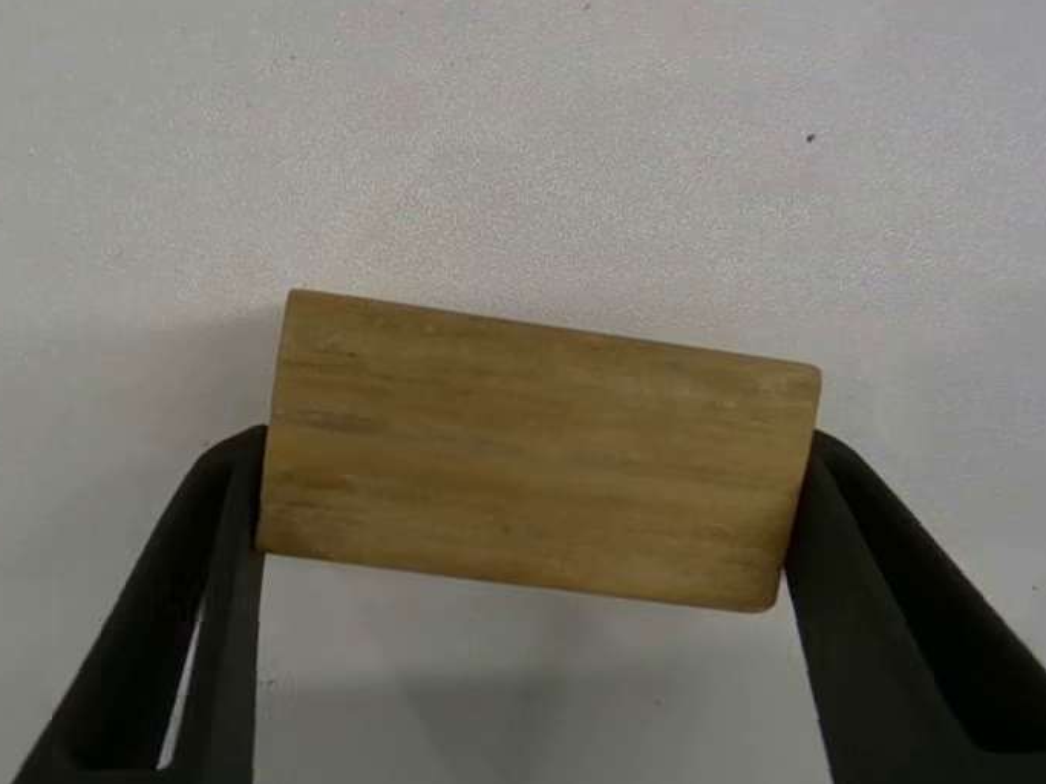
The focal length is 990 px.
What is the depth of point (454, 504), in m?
0.114
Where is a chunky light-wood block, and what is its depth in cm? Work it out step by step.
Location: (501, 450)
Opposite edges: (271, 419), (799, 492)
Span in pixels = sqrt((799 - 271)^2 + (492 - 419)^2) = 533 px
Physical span: about 6.2 cm
Depth = focal length * physical span / span in pixels = 990 * 6.2 / 533 = 11.5 cm
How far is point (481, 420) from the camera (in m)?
0.112
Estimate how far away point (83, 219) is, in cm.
13.2
